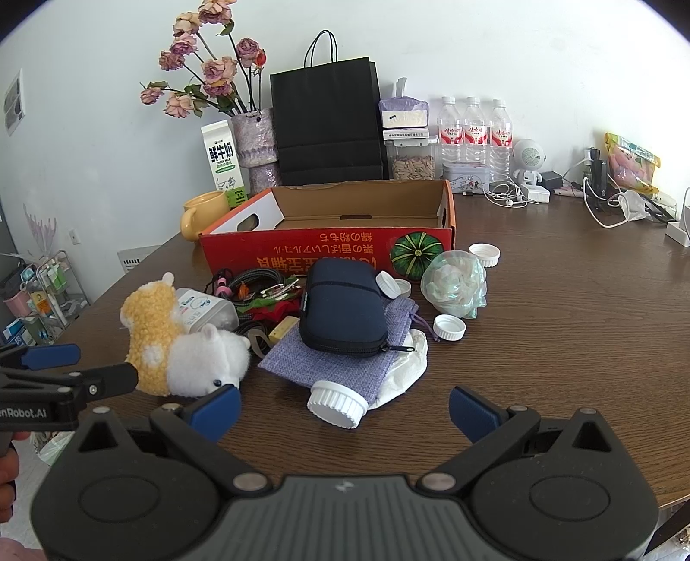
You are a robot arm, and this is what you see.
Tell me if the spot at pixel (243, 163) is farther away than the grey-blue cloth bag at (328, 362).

Yes

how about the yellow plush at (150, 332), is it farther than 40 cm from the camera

No

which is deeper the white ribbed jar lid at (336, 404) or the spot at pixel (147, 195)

The spot at pixel (147, 195)

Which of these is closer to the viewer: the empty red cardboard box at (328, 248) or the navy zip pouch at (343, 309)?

The navy zip pouch

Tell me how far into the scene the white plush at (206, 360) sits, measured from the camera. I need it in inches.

9.1 in

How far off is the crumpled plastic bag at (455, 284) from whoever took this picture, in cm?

27.7 cm

